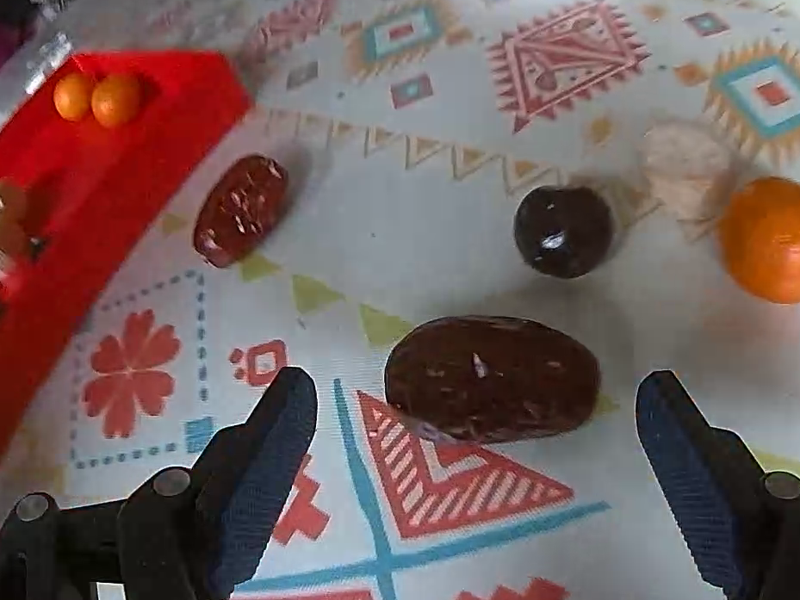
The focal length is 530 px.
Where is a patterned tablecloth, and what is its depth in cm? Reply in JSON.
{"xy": [569, 589], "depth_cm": 10.4}
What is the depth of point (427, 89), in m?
0.227
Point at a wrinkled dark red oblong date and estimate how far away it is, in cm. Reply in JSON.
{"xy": [492, 378], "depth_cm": 11.3}
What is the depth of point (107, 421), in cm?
15.5
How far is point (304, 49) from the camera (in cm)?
27.6
